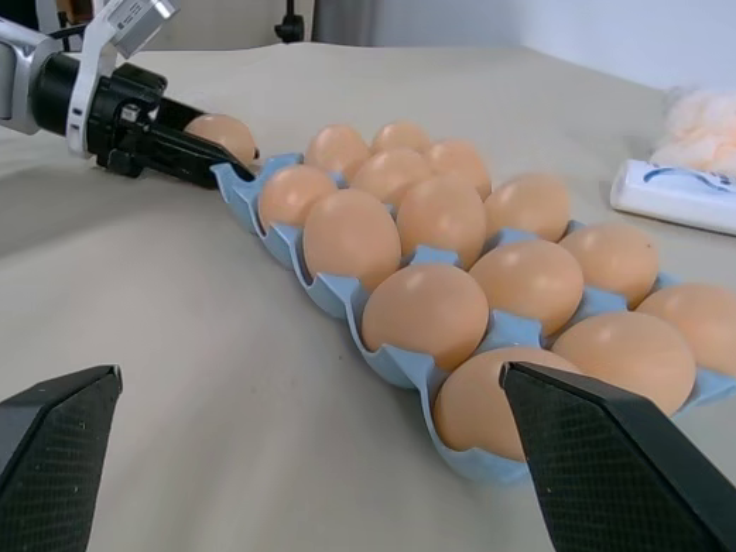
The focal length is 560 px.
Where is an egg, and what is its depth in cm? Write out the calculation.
Location: (430, 309)
Opposite edges: (371, 295), (485, 328)
Apparent size = sqrt((485 - 371)**2 + (328 - 295)**2) = 119 px
True size ~ 4.3 cm
Distance = focal length * true size / apparent size = 560 * 4.3 / 119 = 20.2 cm
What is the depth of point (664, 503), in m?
0.062
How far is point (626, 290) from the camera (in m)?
0.236
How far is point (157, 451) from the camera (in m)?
0.199
